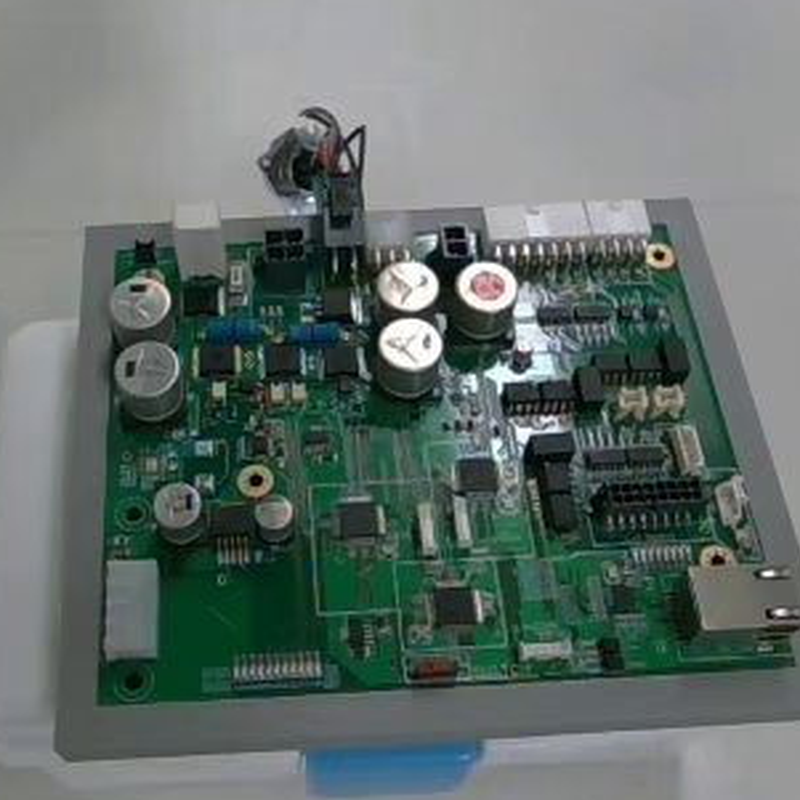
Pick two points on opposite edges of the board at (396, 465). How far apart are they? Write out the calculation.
Physical size ≈ 16.8 cm
Endpoints: (107, 476), (731, 454)
Size in pixels = sqrt((731 - 107)^2 + (476 - 454)^2) = 624 px
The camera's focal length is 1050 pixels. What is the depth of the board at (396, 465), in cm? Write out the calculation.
Distance = focal length * physical size / size in pixels = 1050 * 16.8 / 624 = 28.3 cm
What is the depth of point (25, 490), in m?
0.312
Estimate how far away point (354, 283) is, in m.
0.309
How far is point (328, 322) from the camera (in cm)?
30.4
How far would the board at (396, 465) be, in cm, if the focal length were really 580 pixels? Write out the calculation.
Distance = focal length * physical size / size in pixels = 580 * 16.8 / 624 = 15.6 cm
